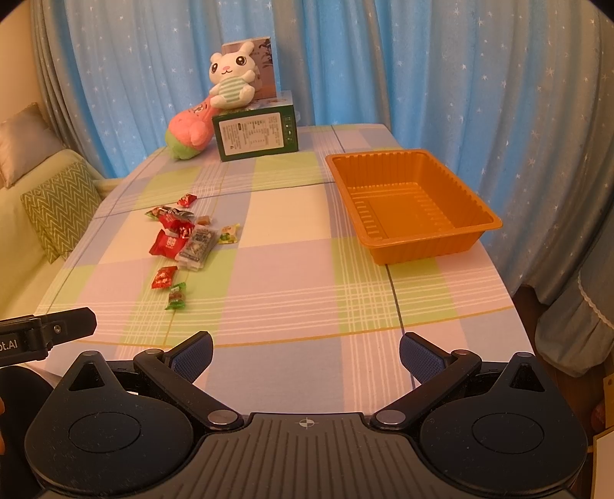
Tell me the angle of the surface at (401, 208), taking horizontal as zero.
0°
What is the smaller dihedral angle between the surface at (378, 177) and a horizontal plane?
73°
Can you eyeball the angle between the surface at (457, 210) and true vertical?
15°
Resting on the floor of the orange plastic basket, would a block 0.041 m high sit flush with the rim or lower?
yep
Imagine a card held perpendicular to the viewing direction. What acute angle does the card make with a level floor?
49°
